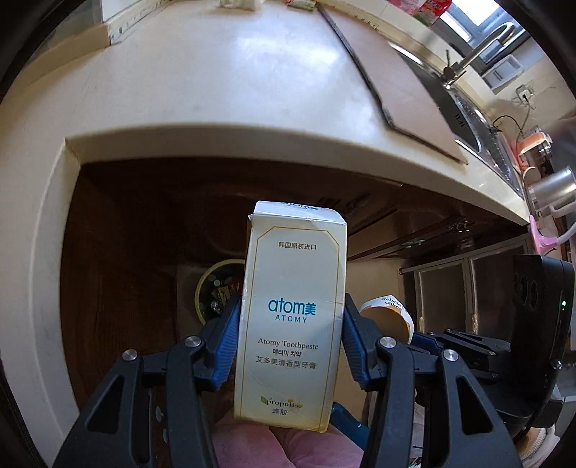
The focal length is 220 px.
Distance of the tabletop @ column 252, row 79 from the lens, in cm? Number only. 15.2
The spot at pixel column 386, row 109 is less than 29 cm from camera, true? Yes
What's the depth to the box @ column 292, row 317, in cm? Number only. 10.1
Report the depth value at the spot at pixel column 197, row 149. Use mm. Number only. 151
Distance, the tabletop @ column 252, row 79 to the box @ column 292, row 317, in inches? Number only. 7.4
